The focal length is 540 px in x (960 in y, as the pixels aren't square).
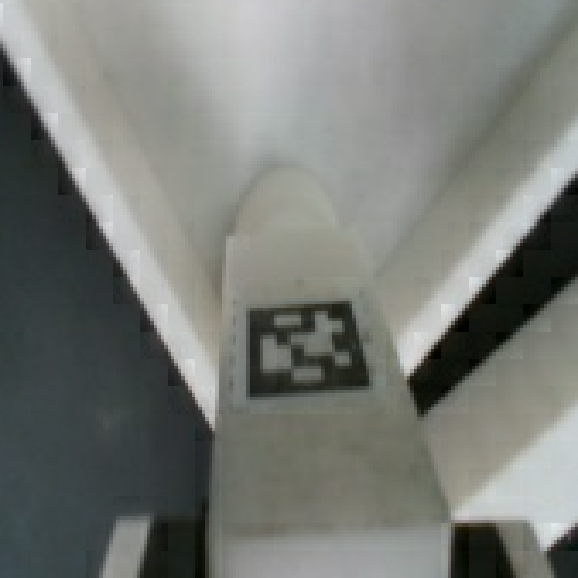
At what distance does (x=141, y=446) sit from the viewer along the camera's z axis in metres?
0.170

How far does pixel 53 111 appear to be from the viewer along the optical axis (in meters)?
0.117

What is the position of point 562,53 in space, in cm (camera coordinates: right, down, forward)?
(7.4, -3.6, 14.8)

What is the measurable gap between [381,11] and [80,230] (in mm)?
91

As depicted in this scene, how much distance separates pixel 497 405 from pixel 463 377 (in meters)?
0.015

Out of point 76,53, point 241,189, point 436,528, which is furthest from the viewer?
point 241,189

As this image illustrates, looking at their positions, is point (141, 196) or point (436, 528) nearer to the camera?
point (436, 528)

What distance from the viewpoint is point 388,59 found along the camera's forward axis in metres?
0.148

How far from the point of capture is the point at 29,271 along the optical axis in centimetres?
15.6

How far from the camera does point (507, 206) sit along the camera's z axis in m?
0.132

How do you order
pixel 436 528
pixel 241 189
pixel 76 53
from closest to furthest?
pixel 436 528
pixel 76 53
pixel 241 189

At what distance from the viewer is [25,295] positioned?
0.157 m

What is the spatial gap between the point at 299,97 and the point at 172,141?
36mm

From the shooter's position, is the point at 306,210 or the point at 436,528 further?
the point at 306,210

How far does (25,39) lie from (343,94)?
0.079 m

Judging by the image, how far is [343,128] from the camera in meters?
0.151

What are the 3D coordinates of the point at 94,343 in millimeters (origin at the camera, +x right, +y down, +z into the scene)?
(-58, 9, 161)

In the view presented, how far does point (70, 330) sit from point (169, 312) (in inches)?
1.87

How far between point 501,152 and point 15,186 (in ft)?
0.438

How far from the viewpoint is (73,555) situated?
6.91 inches

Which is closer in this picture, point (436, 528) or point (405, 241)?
point (436, 528)

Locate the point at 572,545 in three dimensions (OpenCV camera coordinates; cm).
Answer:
(9.9, 5.0, 19.1)

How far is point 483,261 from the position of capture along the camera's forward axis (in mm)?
133
